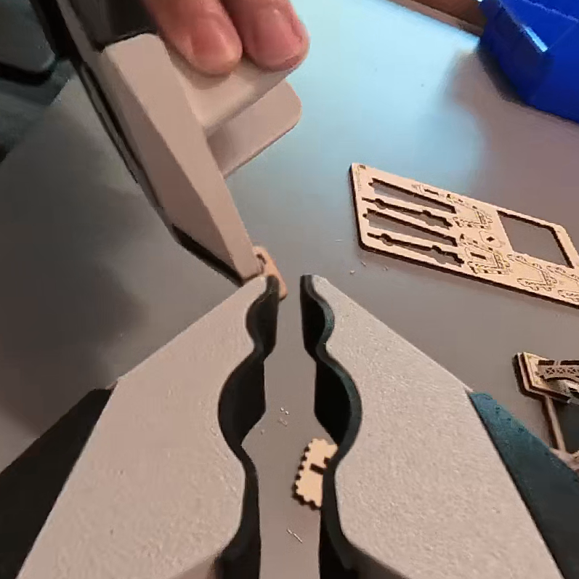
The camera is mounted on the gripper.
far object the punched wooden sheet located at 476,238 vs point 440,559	punched wooden sheet located at 476,238
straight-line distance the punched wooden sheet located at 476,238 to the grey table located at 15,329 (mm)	274
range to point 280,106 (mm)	193
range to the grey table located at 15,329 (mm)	217
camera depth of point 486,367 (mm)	288
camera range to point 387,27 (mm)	649
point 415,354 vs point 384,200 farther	point 384,200
